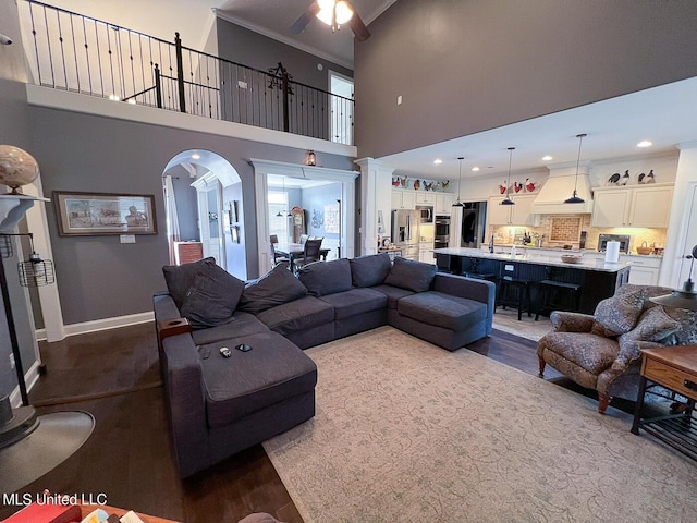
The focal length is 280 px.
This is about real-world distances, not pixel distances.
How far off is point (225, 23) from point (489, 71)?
488cm

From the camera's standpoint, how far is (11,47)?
109 inches

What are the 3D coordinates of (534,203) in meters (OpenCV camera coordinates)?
(4.31, -1.35, 6.54)

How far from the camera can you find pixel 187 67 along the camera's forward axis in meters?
6.80

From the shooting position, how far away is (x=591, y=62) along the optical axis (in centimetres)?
290

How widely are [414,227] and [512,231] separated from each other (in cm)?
259

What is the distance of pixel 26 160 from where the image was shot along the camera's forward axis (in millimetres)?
1831

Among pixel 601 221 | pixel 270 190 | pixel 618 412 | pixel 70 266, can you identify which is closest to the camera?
pixel 618 412

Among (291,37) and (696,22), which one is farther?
(291,37)

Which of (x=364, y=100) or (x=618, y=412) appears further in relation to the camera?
(x=364, y=100)

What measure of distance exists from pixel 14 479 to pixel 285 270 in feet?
8.09

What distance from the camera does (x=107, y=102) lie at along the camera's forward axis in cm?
352

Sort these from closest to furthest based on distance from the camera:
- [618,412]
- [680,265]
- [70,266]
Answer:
[618,412]
[70,266]
[680,265]

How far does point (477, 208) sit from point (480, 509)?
794cm

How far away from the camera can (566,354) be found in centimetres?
238

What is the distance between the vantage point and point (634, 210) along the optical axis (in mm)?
5418

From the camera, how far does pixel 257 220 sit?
16.0ft

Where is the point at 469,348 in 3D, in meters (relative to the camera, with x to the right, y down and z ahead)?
(1.41, 1.00, 3.26)

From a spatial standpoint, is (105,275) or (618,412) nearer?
(618,412)

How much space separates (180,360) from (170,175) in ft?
25.0

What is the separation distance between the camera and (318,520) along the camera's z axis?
138 cm

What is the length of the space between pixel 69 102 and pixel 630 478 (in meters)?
6.01

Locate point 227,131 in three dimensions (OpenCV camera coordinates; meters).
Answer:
(-1.92, -2.05, 4.45)
